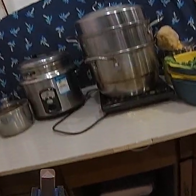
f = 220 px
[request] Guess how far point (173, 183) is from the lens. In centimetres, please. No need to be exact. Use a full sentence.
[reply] From where the picture was taken, point (173, 183) is about 84 centimetres away.
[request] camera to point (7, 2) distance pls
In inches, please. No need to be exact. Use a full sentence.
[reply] Looking through the camera, point (7, 2) is about 44 inches away.
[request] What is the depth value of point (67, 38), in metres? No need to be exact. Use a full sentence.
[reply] From the lens, point (67, 38) is about 1.09 metres away.
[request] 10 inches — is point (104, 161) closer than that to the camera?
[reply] No
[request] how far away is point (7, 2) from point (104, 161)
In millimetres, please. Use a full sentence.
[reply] The actual distance between point (104, 161) and point (7, 2) is close to 995 millimetres.
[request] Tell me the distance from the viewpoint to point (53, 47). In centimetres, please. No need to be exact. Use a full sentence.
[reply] Seen from the camera, point (53, 47) lies at a depth of 110 centimetres.
